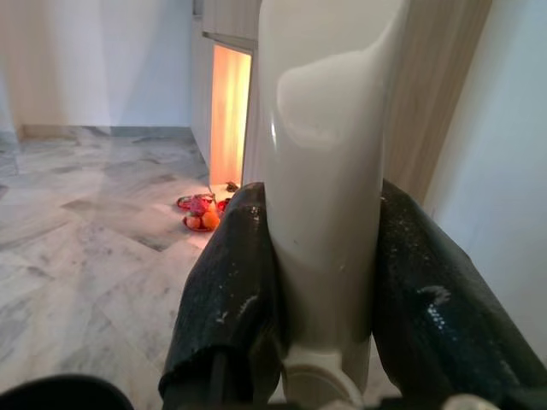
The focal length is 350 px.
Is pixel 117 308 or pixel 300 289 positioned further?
pixel 117 308

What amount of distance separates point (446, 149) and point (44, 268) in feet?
4.33

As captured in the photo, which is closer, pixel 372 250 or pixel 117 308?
pixel 372 250

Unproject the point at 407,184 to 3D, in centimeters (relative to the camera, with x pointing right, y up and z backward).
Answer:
(35.1, 4.2, -90.9)

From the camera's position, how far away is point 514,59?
2.547ft

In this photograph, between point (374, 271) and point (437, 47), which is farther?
point (437, 47)

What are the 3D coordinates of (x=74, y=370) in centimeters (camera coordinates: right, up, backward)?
(-49.3, -42.2, -85.5)

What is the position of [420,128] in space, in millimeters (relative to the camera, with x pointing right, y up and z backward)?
(357, 174, -837)

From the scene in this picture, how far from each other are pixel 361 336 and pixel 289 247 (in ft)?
0.08

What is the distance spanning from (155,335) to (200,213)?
23.31 inches

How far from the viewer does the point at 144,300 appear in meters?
1.10

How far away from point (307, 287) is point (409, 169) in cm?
89.9

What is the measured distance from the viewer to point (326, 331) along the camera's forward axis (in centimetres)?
6.4

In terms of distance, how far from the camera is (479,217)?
848 millimetres

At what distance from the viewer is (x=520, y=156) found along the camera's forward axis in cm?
76.0

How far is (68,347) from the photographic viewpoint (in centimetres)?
91.5

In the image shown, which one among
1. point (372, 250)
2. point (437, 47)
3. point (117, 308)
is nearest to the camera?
point (372, 250)

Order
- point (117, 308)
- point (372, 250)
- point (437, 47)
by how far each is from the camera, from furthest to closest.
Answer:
1. point (117, 308)
2. point (437, 47)
3. point (372, 250)

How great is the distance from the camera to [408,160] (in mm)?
871

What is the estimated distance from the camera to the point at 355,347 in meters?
0.07

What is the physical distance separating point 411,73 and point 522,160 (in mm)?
308

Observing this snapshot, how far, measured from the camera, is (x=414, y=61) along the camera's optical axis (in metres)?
0.76
